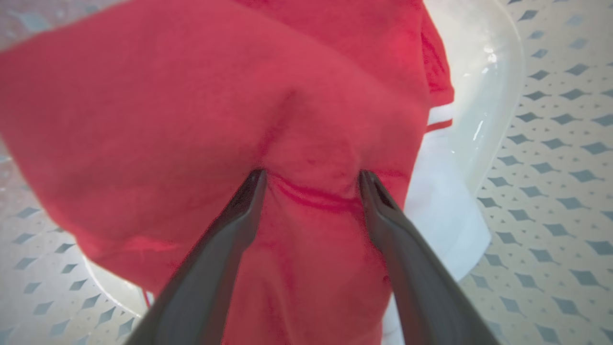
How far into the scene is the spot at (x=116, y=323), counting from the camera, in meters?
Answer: about 0.112 meters
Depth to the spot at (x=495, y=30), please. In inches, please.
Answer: about 5.2 inches
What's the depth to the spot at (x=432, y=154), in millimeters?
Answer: about 139 millimeters
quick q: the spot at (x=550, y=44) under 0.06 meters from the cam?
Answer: nope
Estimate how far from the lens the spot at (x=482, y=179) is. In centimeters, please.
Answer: about 14.7 centimeters
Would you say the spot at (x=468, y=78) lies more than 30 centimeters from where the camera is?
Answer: nope
